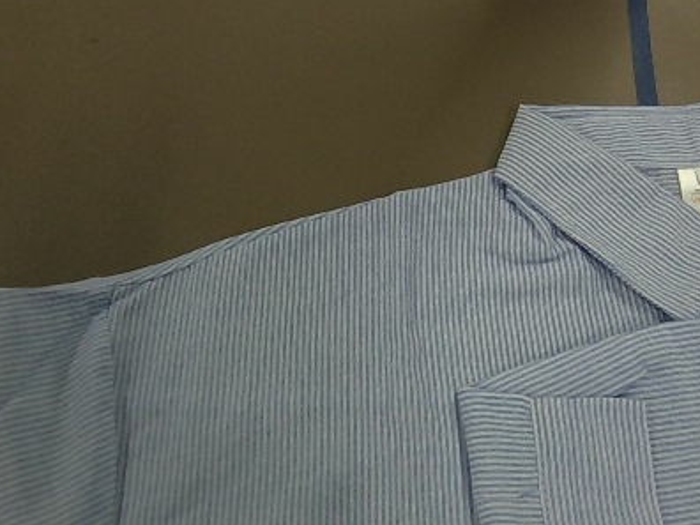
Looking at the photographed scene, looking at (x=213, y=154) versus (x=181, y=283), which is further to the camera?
(x=213, y=154)

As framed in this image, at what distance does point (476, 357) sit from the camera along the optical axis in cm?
32.8

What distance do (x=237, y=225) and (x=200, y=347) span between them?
0.06 meters

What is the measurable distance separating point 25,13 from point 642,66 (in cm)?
31.5

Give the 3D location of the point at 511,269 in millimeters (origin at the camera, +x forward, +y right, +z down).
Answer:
(345, 69, 3)

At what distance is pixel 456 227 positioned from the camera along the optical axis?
35.6 centimetres

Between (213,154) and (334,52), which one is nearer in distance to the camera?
(213,154)

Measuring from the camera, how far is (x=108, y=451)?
31.8 centimetres

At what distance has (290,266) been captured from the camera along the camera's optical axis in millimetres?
352

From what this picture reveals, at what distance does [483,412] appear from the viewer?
31.2 cm

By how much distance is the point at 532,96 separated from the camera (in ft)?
1.28

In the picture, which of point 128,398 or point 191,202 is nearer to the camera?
point 128,398

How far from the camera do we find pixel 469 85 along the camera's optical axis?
1.299ft

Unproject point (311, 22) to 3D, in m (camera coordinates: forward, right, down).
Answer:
(0.421, -0.019, -0.123)

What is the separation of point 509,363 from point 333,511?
0.296 feet

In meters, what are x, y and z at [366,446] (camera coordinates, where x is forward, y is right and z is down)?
(0.312, 0.007, 0.070)

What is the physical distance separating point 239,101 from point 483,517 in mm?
224

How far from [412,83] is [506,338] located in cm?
14.0

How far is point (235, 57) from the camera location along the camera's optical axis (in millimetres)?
413

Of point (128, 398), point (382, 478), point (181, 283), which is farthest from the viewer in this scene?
point (181, 283)

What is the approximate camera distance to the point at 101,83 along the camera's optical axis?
40.9 cm

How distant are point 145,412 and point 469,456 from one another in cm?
12.7

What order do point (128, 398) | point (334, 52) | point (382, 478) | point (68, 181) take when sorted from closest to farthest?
point (382, 478), point (128, 398), point (68, 181), point (334, 52)
